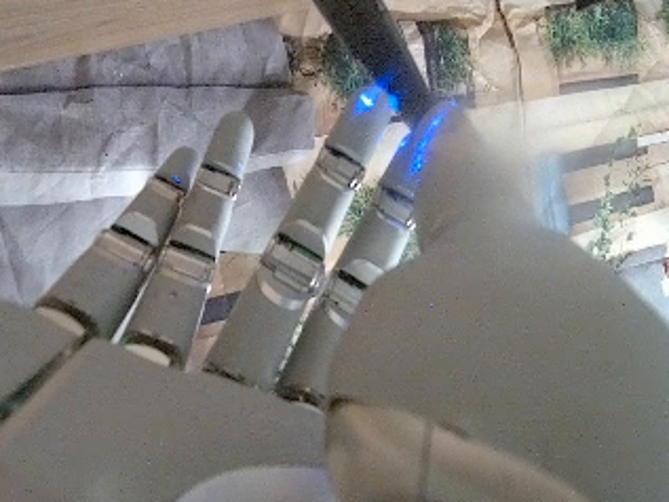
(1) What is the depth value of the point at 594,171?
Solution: About 33.7 inches.
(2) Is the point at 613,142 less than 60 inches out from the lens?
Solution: Yes.
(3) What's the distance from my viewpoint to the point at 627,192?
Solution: About 35.4 inches.
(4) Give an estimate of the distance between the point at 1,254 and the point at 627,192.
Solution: About 38.1 inches.
